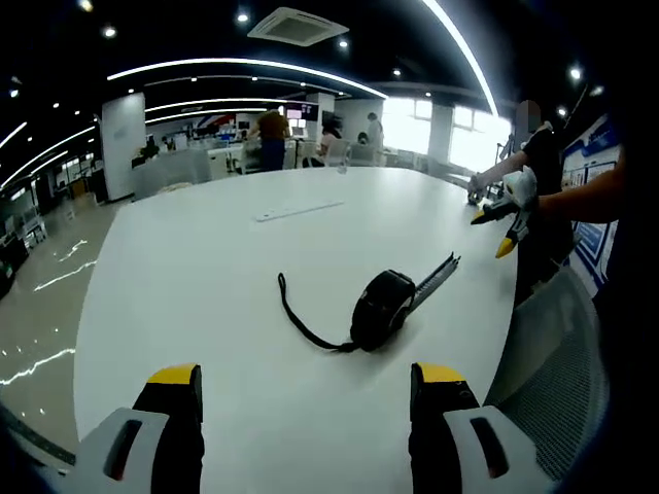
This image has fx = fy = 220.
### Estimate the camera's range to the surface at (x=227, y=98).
About 456.0 cm.

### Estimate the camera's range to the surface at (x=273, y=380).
About 20.8 cm.

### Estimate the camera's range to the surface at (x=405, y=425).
About 16.3 cm.

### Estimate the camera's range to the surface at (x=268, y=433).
About 15.5 cm.

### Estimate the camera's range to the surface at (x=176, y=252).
About 39.9 cm.

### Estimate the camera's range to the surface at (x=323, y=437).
About 15.7 cm.

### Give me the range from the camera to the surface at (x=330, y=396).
About 19.6 cm.

